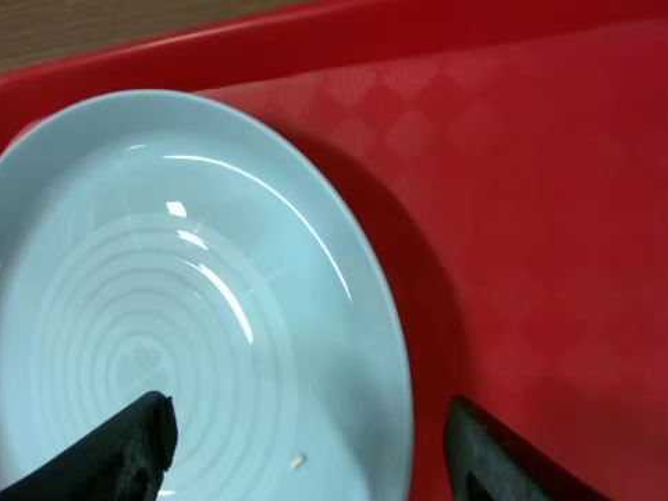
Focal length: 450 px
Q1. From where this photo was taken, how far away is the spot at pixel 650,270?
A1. 11.2 centimeters

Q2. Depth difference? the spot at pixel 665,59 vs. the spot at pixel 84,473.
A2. 5.6 centimeters

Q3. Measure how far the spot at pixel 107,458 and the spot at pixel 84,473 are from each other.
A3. 0.6 centimeters

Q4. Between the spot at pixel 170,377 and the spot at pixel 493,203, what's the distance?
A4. 11.7 centimeters

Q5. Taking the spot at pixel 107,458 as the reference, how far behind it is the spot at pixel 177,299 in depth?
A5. 8.7 centimeters

